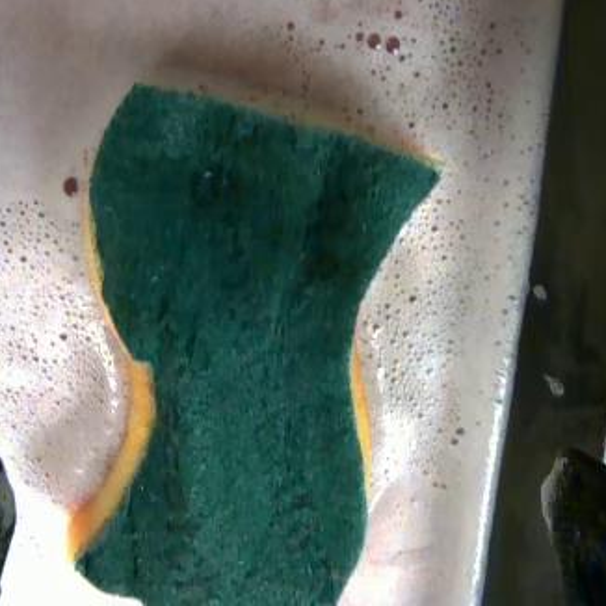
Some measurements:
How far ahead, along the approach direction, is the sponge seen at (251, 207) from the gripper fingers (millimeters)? 38 millimeters.
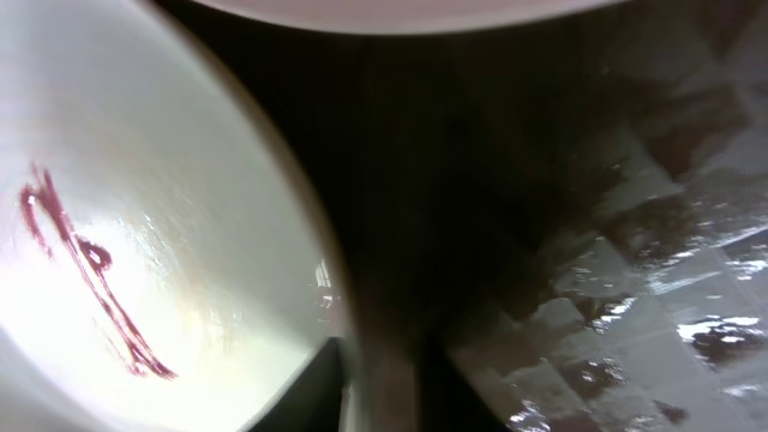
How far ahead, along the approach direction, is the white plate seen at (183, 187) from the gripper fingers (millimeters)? 16 millimeters.
